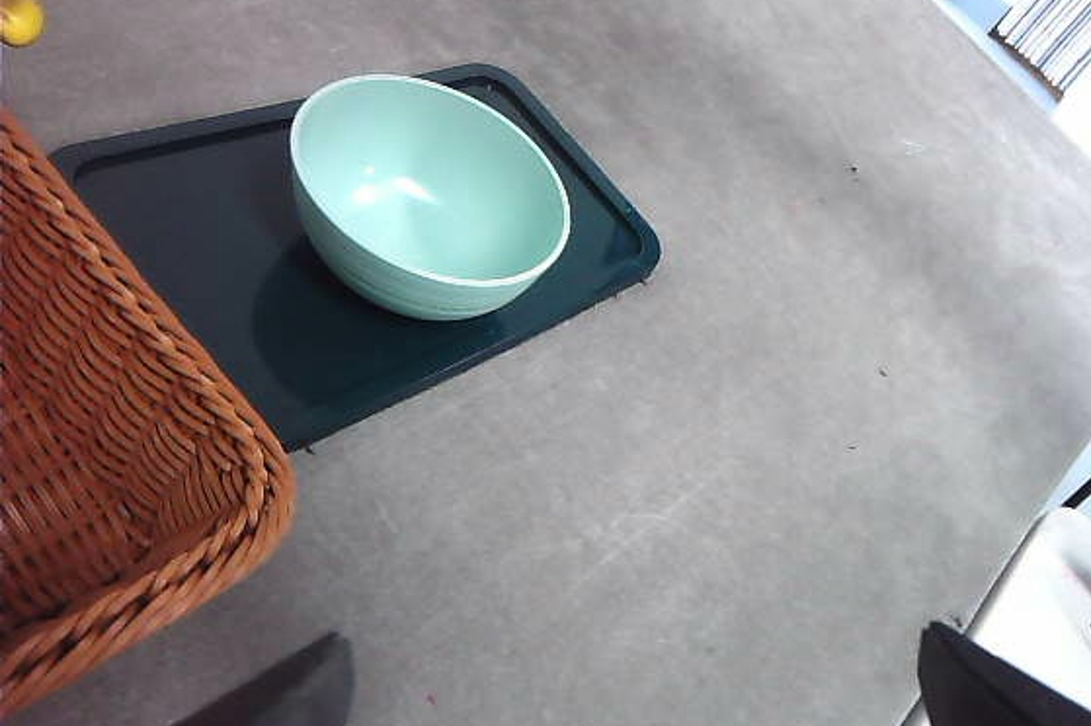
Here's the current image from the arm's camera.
Q1. Is the width of the bowl above 300 mm? Return a boolean.
A1. false

Q2. Give me the range from the camera to the wicker basket. (Unit: millimeters)
A2. 298

